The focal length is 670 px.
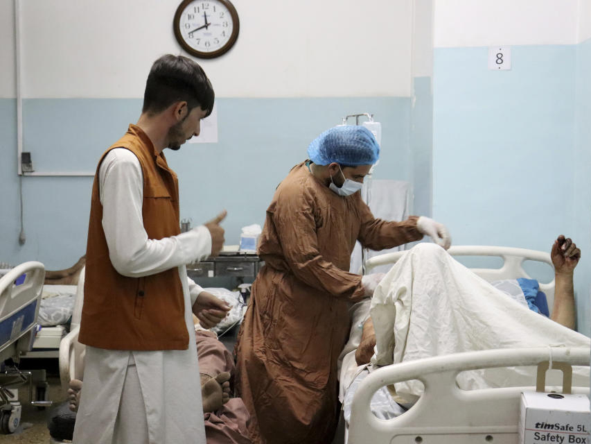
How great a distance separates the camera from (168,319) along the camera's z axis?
1682mm

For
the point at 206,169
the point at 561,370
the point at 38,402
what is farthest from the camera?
the point at 206,169

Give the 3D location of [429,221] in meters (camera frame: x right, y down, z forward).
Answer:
(0.58, 0.00, 2.88)

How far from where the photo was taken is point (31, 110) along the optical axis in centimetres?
504

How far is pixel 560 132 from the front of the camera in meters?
3.46

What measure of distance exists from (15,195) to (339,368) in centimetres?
329

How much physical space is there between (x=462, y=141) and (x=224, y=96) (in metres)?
2.11

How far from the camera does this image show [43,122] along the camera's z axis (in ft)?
16.5

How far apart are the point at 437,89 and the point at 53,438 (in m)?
2.50

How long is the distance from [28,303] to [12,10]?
2.70 metres

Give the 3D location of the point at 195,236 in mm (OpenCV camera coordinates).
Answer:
(-255, 38, 1686)

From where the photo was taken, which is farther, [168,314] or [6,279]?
[6,279]

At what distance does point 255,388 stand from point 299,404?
0.67 ft

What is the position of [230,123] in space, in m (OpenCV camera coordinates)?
(-0.50, -0.75, 5.05)

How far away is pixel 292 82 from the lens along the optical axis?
5.02 meters

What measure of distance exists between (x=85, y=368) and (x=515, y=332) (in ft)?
4.23

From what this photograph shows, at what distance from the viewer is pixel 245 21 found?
496cm

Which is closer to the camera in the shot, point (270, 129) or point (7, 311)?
point (7, 311)

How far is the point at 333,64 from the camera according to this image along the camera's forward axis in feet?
16.4

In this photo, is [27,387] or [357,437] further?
[27,387]

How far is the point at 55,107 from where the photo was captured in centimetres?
504

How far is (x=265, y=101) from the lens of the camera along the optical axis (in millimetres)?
5037

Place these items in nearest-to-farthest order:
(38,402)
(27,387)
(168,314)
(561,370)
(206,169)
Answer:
(168,314) < (561,370) < (38,402) < (27,387) < (206,169)
